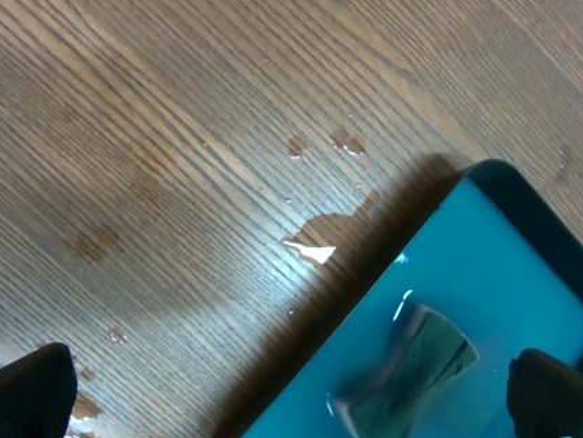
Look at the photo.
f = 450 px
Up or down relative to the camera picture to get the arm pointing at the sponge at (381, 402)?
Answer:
Down.
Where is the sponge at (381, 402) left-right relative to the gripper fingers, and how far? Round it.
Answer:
5 centimeters to the right.
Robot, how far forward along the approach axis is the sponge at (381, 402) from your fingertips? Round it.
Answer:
12 centimeters.
